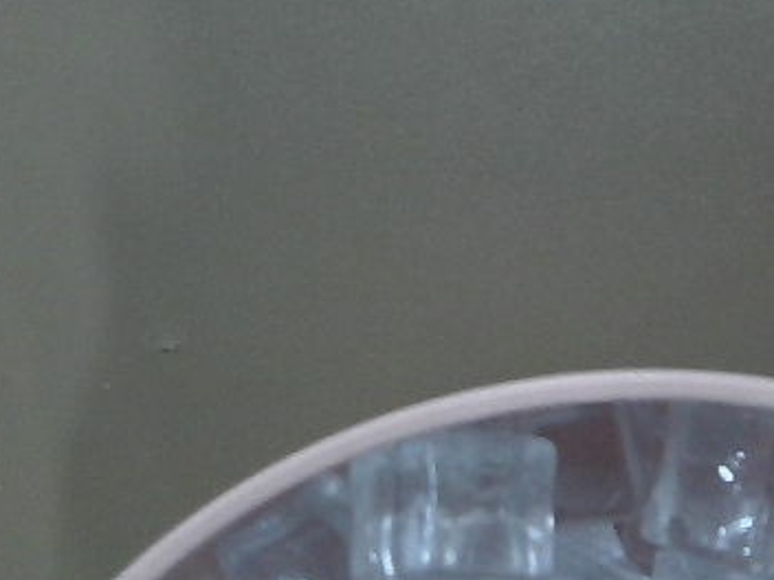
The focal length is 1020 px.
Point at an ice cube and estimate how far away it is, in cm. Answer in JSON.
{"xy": [449, 510], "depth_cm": 14.6}
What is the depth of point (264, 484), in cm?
13.4
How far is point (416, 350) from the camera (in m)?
0.228
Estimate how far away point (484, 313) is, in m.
0.227
